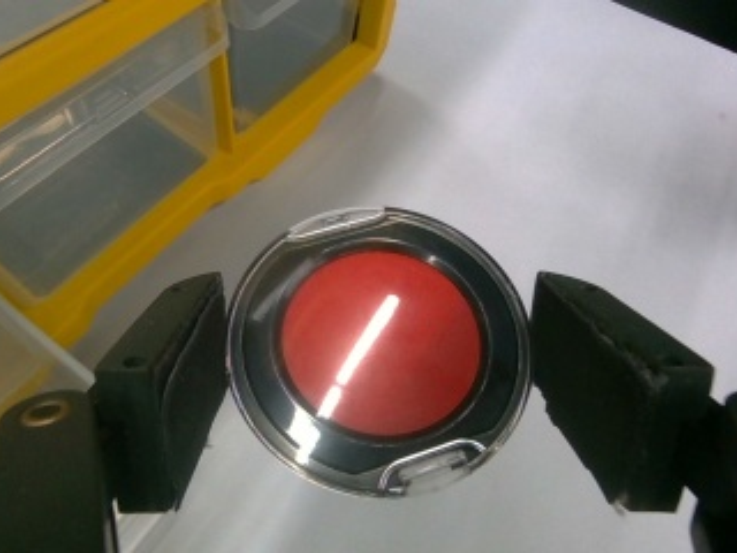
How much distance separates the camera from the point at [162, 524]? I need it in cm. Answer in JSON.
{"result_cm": 18.3}
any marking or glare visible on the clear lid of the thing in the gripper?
Yes, there's a bright white streak of reflected light running diagonally across it.
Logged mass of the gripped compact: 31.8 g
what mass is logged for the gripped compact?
31.8 g
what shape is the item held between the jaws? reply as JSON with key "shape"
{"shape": "round"}
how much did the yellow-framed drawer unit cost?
Can't tell from the photo.
